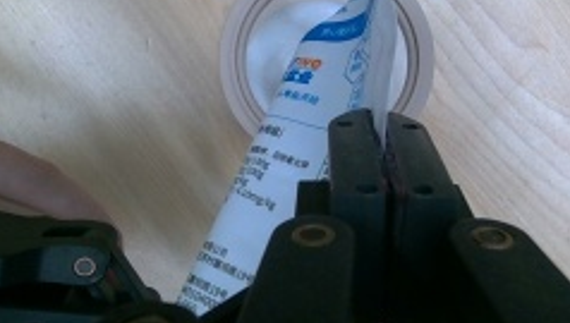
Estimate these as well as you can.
camera to the white printed plastic pouch at [319, 104] distance pls
a: 146 mm b: 67 mm c: 322 mm d: 708 mm
a
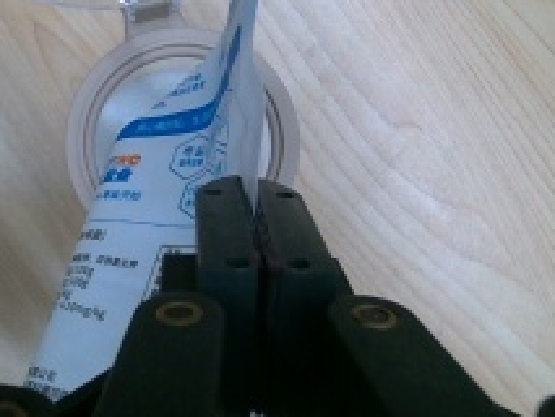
camera to pixel [452, 225] distance pls
a: 106 mm b: 312 mm c: 182 mm
b
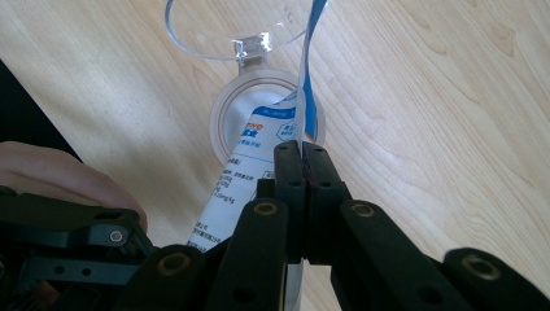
camera to the white printed pouch at [256, 169] distance pls
a: 296 mm b: 603 mm c: 71 mm d: 145 mm
d
